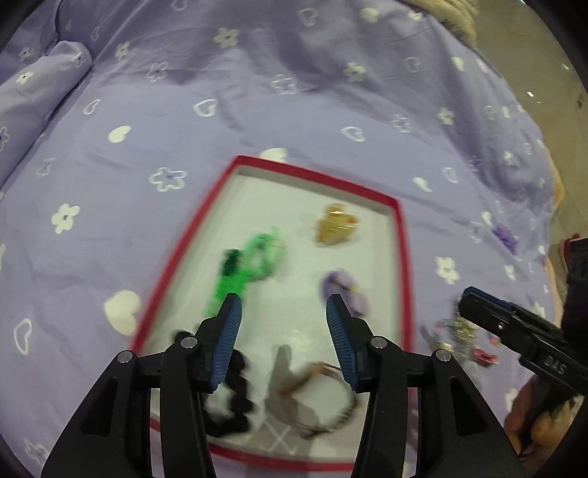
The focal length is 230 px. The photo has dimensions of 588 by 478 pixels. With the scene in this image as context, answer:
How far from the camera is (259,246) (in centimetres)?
21.1

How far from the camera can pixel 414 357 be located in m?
0.07

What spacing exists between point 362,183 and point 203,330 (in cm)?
28.1

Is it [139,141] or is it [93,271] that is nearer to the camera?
[93,271]

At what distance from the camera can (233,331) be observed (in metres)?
0.10

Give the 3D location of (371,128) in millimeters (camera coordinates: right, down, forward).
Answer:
(159, -204, 350)

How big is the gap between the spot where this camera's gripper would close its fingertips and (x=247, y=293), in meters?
0.07

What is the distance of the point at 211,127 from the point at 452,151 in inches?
20.12

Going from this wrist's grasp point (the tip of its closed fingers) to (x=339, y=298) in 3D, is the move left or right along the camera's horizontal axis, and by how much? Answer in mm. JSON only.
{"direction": "right", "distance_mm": 28}

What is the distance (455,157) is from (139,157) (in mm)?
616

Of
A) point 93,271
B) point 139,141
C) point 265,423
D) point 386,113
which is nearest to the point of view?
point 265,423

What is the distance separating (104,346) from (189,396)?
0.496 ft

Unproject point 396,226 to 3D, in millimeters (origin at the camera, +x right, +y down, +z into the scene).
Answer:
(136, -18, 249)

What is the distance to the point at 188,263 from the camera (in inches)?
7.58

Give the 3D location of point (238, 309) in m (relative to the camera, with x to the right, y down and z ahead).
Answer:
(-0.023, 0.035, 0.111)

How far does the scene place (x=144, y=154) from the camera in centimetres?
24.0

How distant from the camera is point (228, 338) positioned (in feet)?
0.29

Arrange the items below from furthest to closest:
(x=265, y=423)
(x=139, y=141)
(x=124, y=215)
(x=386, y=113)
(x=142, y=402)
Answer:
(x=386, y=113), (x=139, y=141), (x=124, y=215), (x=265, y=423), (x=142, y=402)

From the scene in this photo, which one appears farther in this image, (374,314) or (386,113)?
(386,113)

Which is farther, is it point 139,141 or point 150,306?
point 139,141

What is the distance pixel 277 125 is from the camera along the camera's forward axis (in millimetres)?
312

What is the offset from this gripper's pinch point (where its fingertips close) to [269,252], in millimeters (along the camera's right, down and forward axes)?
(-13, -25, 79)

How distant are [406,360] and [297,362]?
4.74 inches

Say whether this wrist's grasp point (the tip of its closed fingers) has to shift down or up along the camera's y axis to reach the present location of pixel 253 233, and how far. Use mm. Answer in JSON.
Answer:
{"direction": "up", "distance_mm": 43}

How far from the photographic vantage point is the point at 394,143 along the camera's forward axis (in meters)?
0.35

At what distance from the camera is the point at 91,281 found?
15.3cm

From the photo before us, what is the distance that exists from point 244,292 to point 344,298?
8.8 cm
